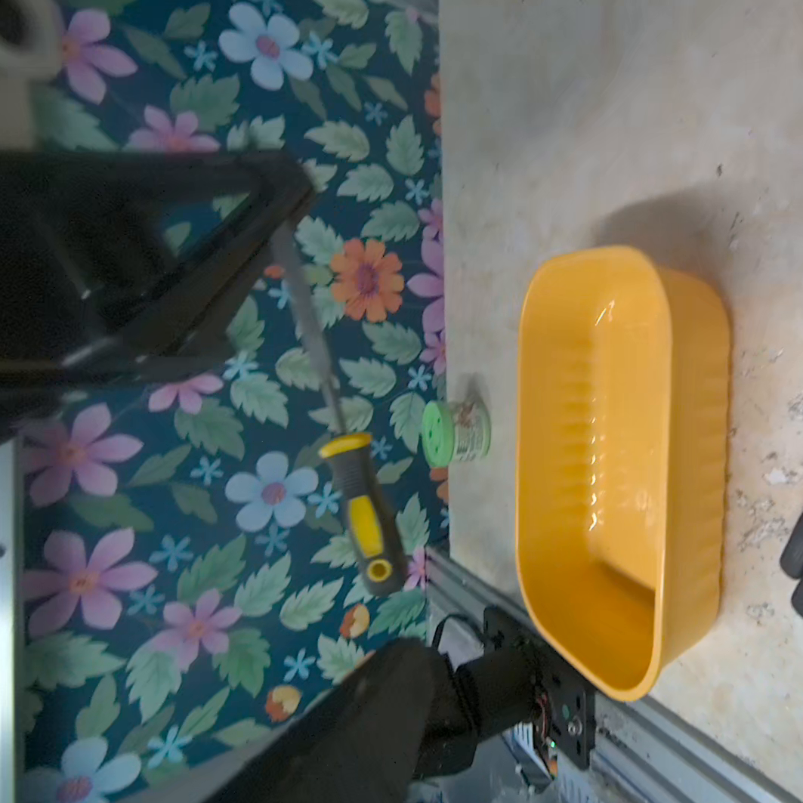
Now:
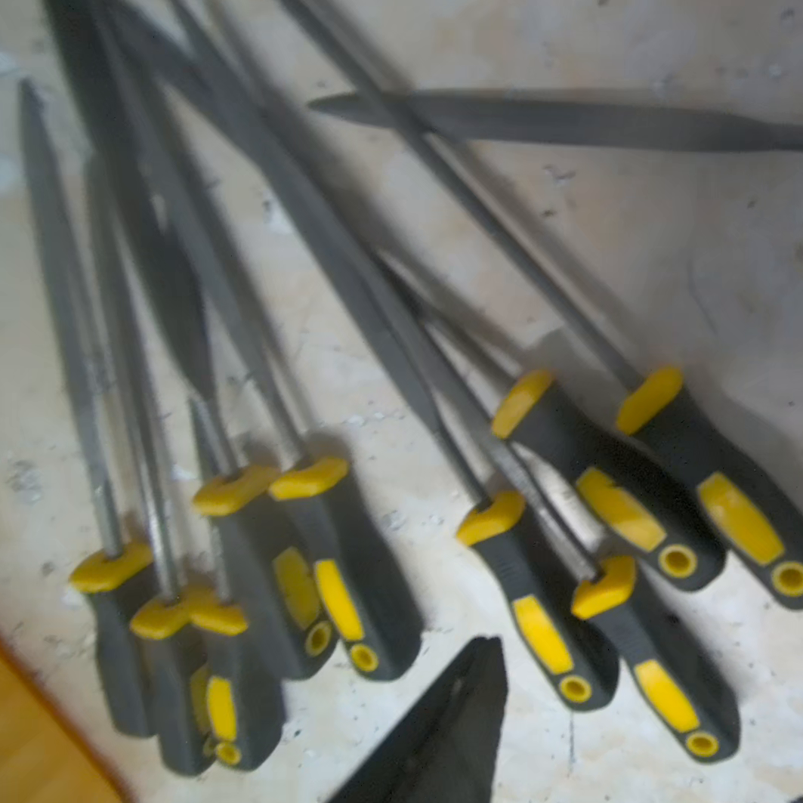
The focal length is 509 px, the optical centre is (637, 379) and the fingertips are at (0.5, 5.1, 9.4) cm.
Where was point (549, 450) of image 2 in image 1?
out of view
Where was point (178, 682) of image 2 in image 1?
out of view
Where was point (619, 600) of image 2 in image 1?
out of view
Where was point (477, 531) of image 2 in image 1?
out of view
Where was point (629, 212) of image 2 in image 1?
out of view
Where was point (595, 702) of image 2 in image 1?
out of view
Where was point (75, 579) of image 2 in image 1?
out of view
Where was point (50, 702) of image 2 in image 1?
[724, 528]
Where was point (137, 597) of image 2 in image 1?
out of view
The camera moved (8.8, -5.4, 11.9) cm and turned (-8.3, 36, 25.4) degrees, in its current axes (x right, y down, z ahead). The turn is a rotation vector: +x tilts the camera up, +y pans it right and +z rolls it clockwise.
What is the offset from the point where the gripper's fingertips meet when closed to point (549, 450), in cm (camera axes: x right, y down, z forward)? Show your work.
Same point in image 1: out of view, so can't triangulate
Depth by eye ≈ 11.2 cm
Right of the camera = (x - centre x) · depth / focal length = (549 - 637) · 11.2 / 509 = -1.9 cm
Down from the camera = (y - centre y) · depth / focal length = (450 - 379) · 11.2 / 509 = 1.6 cm
Offset = (right, down, depth) - fingertips = (-1.9, 1.6, 11.2) - (0.5, 5.1, 9.4) = (-2.4, -3.5, 1.8) cm
Would closing now pinch that exact spot? no
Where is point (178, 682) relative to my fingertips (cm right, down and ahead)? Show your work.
Same point in image 1: out of view, so can't triangulate
Depth by eye ≈ 15.0 cm
Right of the camera ≈ -13.6 cm
Down from the camera ≈ 8.4 cm
Offset = (right, down, depth) - fingertips = (-13.6, 8.4, 15.0) - (0.5, 5.1, 9.4) = (-14.1, 3.3, 5.6) cm
Would closing now pinch that exact spot? no
